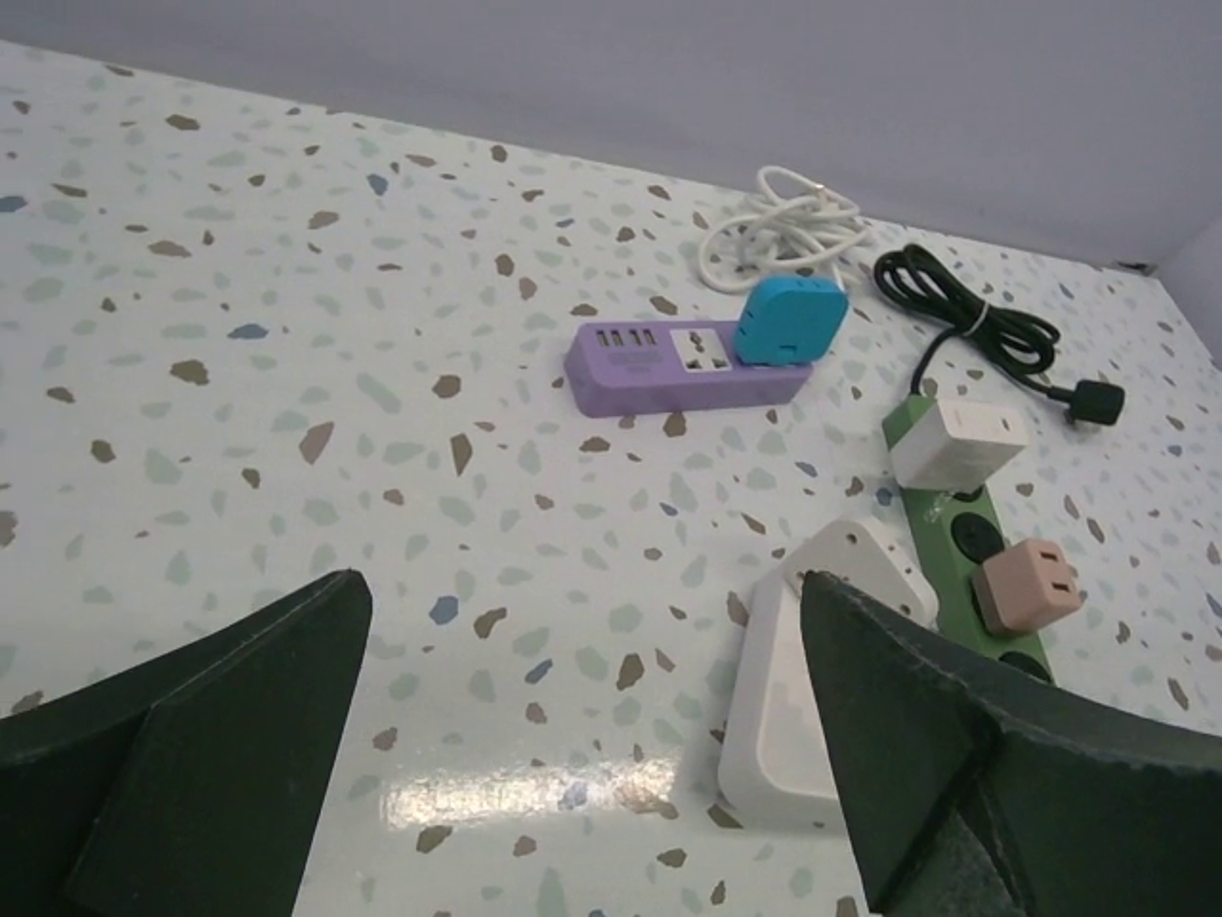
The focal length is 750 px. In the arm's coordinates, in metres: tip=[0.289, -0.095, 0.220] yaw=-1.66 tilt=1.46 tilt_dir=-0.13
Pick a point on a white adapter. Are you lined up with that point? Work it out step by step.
White adapter: at (961, 440)
Going straight down, the gripper lands at: (452, 797)
Gap right in the image ≈ 0.251 m
Gap up in the image ≈ 0.184 m
Image right, in the arm's axes = (cos(yaw), sin(yaw)) = (cos(-1.66), sin(-1.66)) = (-0.089, -0.996)
Image up, in the arm's axes = (-sin(yaw), cos(yaw)) = (0.996, -0.089)
Move = gap right × image right + gap up × image up = 0.251 × (-0.089, -0.996) + 0.184 × (0.996, -0.089) = (0.161, -0.266) m
Target = tip + move = (0.289, -0.095) + (0.161, -0.266) = (0.450, -0.361) m
Distance to move = √(0.161² + (-0.266)²) = 0.311 m
Lined up (within 0.02 m)? 0.311 ≥ 0.02, so no
